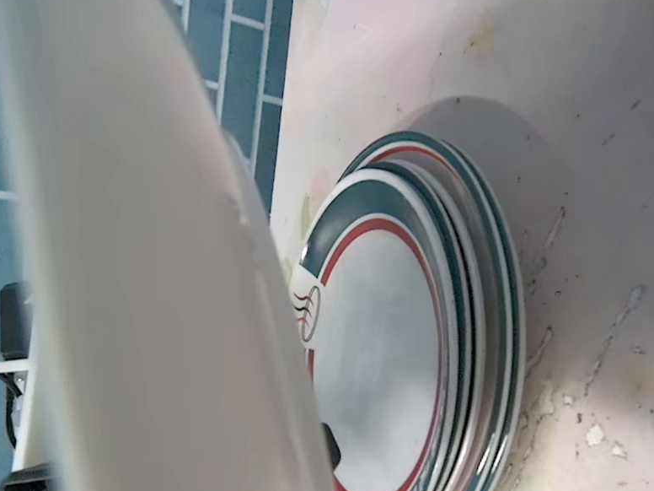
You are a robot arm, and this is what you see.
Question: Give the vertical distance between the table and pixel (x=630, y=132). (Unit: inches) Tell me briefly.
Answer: Pixel (x=630, y=132) is 0.0 inches above the table.

